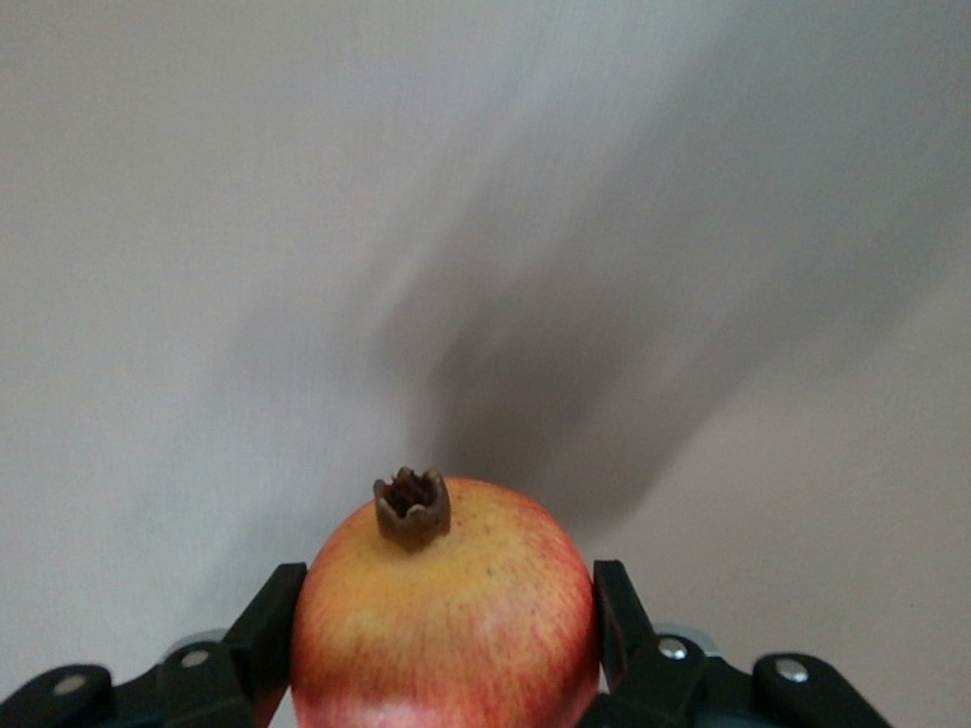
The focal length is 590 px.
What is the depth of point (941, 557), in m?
0.210
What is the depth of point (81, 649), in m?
0.233
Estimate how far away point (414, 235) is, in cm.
18.5
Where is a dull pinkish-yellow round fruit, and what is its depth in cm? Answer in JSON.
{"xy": [446, 615], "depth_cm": 11.2}
